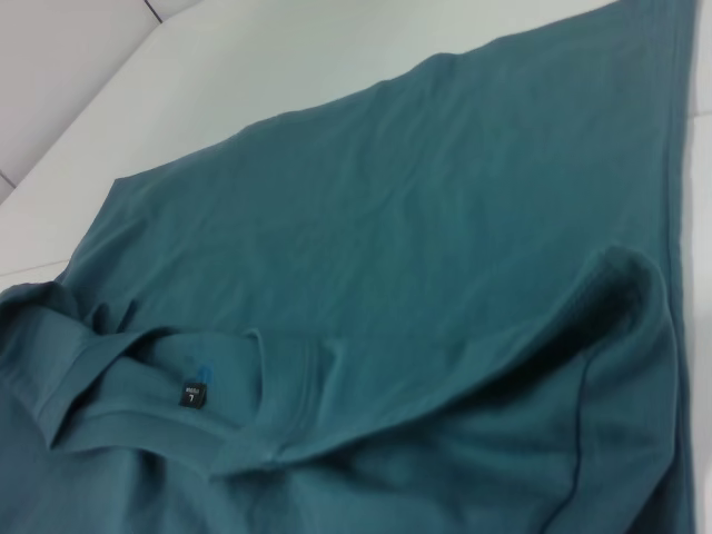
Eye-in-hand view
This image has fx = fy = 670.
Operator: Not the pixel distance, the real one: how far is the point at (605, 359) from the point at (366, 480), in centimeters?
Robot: approximately 10.6 cm
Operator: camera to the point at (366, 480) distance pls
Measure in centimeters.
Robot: approximately 27.7 cm
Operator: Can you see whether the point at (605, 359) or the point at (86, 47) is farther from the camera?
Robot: the point at (86, 47)
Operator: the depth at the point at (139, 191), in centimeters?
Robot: approximately 64.2 cm
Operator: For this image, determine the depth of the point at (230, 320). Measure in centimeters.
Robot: approximately 41.6 cm
